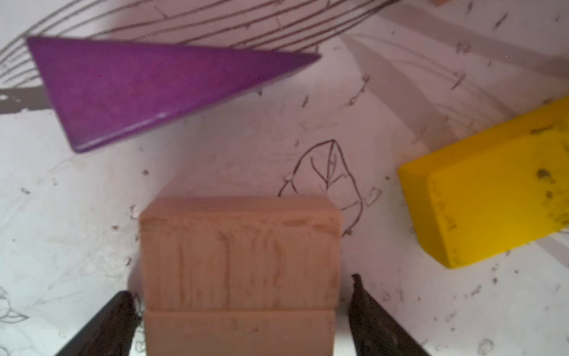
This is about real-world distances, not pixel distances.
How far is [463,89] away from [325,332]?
8.4cm

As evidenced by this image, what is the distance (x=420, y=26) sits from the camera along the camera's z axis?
88mm

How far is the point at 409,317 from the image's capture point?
11.2cm

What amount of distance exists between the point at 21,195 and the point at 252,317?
0.283ft

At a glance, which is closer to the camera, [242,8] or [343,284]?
[242,8]

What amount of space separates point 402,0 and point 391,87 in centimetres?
2.4

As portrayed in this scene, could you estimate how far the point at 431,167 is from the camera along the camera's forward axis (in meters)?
0.09

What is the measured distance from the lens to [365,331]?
9.4 centimetres

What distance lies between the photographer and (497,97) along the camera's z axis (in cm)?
9.8

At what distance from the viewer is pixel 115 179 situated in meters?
0.08

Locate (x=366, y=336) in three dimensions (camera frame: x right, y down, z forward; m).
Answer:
(0.024, 0.045, 0.093)

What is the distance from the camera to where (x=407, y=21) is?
8.7cm

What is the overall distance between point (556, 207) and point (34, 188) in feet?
0.53

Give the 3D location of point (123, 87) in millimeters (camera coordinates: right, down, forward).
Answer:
(-34, -18, 51)

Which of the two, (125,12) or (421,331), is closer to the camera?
(125,12)

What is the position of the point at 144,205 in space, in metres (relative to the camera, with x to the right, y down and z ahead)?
(-0.048, 0.009, 0.087)

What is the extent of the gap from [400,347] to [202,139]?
0.08 meters

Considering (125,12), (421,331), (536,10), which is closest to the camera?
(125,12)

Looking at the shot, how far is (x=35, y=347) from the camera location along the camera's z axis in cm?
9.2

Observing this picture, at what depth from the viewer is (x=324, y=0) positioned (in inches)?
3.21

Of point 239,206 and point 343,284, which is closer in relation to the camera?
point 239,206

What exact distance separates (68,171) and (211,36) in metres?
0.06

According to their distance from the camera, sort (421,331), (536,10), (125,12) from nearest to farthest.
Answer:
(125,12)
(536,10)
(421,331)
